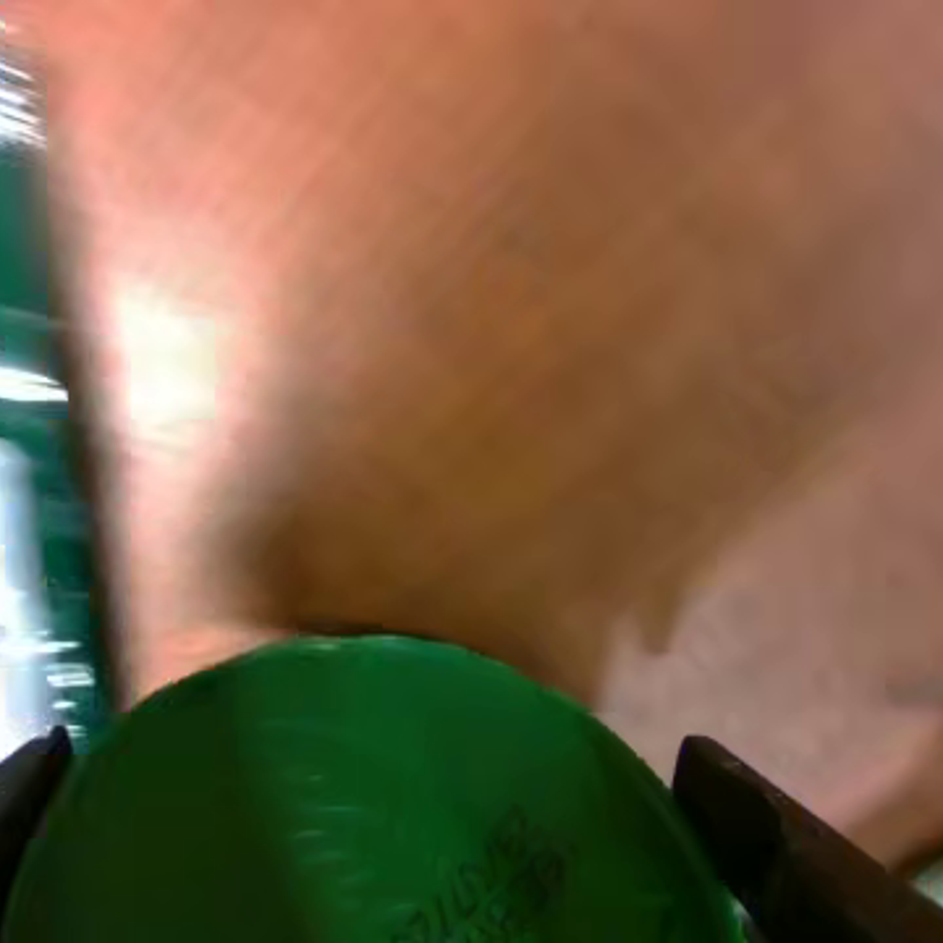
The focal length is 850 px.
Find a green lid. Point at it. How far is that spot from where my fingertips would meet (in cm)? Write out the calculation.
Where the fingertips would meet: pixel (372, 780), depth ≈ 9.5 cm
Green lid: pixel (370, 784), depth ≈ 7.9 cm
Forward = object depth - fingertip depth = 7.9 - 9.5 = -1.6 cm
Right of the fingertips ≈ 0.0 cm
Down from the fingertips ≈ -0.5 cm
Straight-line distance = √(forward² + right² + down²) = √((-1.6)² + 0.0² + (-0.5)²) = 1.7 cm
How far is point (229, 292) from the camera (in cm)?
9.8
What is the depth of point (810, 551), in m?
0.100
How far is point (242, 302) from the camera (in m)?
0.098
